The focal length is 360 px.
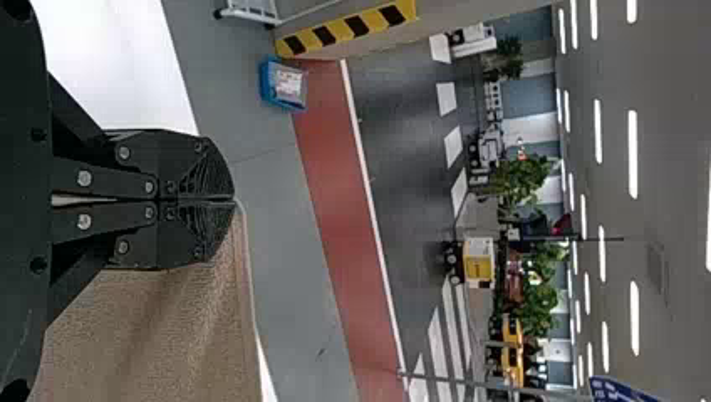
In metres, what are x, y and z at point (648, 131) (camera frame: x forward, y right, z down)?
(4.611, 3.753, -0.874)

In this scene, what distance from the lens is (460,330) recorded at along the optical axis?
6160 millimetres

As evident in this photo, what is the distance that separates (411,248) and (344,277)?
1669 mm

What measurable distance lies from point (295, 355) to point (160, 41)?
1.892 metres

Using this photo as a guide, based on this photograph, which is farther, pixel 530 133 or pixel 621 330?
pixel 530 133

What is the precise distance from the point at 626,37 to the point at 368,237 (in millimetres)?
5009

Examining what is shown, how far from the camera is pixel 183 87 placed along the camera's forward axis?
1.511 feet

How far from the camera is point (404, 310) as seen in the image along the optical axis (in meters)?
3.726

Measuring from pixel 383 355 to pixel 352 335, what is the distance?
650 millimetres

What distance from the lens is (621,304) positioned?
6724mm

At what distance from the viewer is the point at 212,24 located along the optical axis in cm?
162.4

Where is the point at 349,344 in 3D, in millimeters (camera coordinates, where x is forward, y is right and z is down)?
(2586, -43, 1035)

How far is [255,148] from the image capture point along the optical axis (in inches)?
71.79

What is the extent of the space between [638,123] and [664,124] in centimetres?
97.4

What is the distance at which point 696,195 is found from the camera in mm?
3485

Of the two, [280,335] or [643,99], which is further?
[643,99]

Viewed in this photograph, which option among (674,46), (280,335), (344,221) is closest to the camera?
(280,335)

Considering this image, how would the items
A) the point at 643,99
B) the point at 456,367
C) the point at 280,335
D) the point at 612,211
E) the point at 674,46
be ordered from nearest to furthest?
the point at 280,335 → the point at 674,46 → the point at 643,99 → the point at 456,367 → the point at 612,211

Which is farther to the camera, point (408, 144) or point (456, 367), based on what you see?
point (456, 367)

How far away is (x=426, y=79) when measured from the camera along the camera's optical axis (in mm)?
5550

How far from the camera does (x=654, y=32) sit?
414.2 centimetres

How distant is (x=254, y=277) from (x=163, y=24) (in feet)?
4.769

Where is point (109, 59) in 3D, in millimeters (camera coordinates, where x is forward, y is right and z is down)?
(382, -261, -149)
